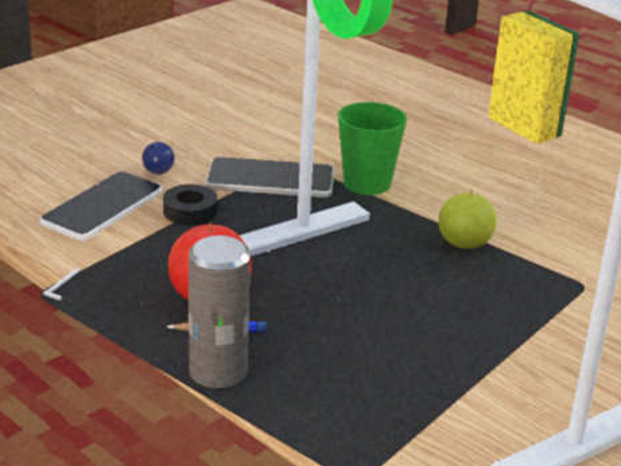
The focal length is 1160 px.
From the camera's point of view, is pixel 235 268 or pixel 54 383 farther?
pixel 54 383

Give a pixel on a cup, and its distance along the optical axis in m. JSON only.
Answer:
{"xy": [369, 148], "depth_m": 1.326}

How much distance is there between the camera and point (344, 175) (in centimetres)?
137.5

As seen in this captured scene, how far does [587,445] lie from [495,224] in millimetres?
328

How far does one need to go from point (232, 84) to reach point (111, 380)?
0.690 m

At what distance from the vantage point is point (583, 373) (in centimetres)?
94.8

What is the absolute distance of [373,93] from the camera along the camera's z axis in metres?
1.622

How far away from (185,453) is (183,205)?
0.742 m

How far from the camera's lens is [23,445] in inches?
75.21

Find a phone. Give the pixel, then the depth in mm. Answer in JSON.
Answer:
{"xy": [267, 177], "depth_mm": 1377}

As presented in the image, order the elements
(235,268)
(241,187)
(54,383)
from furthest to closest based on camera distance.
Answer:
(54,383)
(241,187)
(235,268)

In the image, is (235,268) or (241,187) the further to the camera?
(241,187)

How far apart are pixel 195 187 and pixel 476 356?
15.69 inches

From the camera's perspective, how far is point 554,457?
0.970m

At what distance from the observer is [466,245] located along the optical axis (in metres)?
1.253

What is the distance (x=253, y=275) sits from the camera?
120.7 centimetres

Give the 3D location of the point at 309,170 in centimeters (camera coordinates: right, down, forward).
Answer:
(-0.2, -6.7, 123.8)

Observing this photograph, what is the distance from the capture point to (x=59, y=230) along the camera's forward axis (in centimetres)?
125.8

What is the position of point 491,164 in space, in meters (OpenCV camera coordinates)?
(0.225, -0.085, 1.449)
